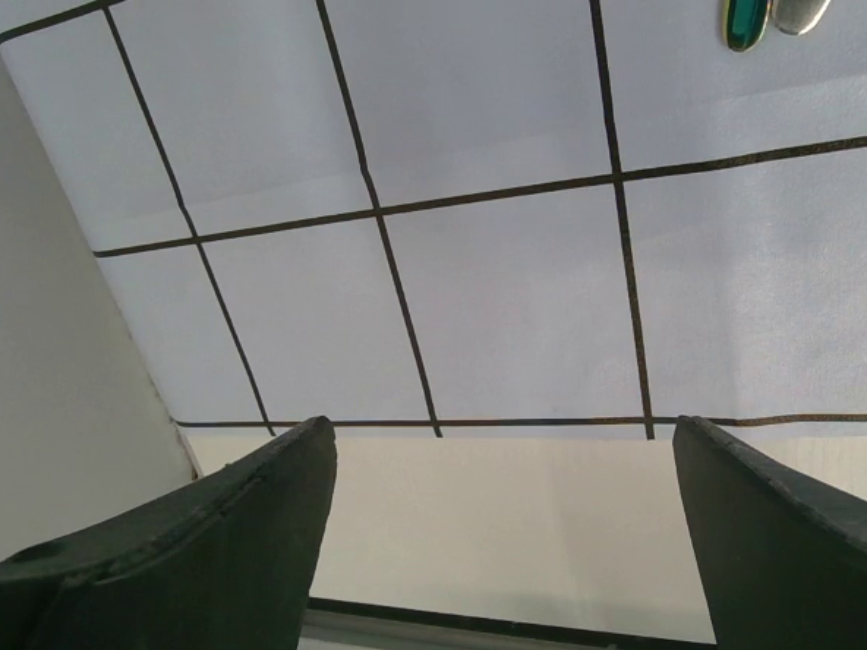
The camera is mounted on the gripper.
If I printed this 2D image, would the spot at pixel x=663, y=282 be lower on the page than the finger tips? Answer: no
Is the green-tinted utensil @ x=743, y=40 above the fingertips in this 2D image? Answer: yes
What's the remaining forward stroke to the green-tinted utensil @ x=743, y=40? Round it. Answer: 8 cm
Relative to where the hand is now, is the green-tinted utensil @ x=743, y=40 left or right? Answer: right
